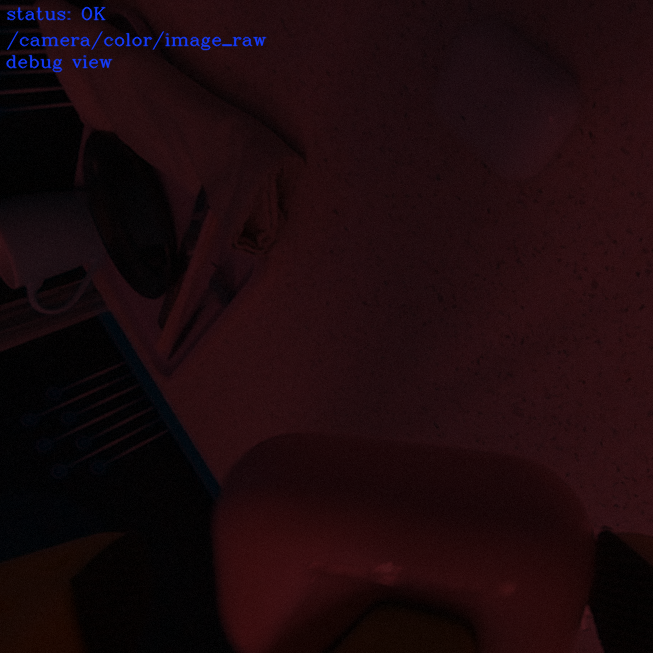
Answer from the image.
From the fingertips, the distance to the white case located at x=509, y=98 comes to 182 millimetres.
